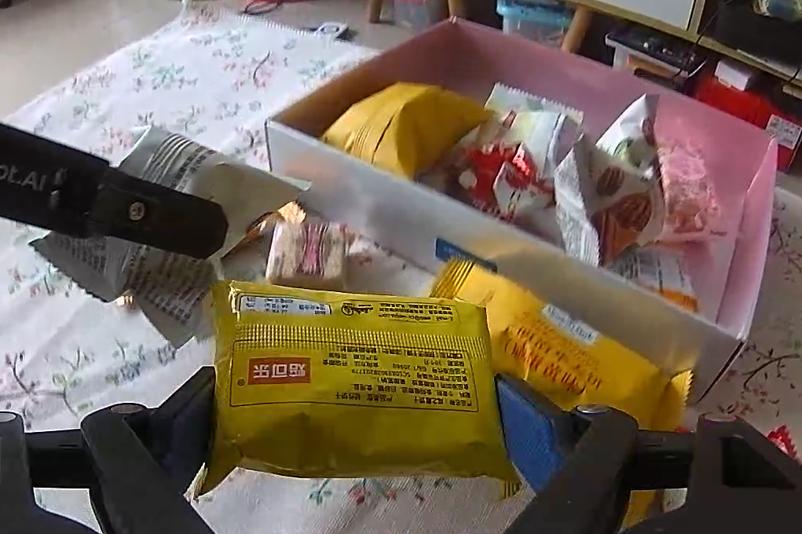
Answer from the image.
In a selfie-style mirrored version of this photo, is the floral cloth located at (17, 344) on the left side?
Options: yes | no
no

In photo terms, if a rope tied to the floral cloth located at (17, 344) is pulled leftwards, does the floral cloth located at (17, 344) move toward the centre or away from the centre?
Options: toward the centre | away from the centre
away from the centre

